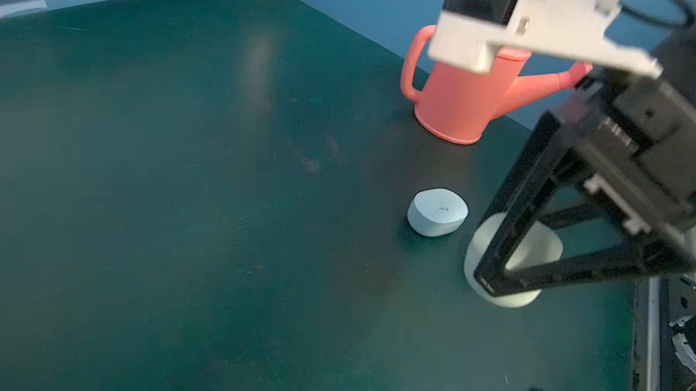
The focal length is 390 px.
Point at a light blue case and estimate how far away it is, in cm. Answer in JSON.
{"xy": [436, 211], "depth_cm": 36.2}
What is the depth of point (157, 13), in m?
0.53
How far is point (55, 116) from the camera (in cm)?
35.7
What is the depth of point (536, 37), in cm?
16.8
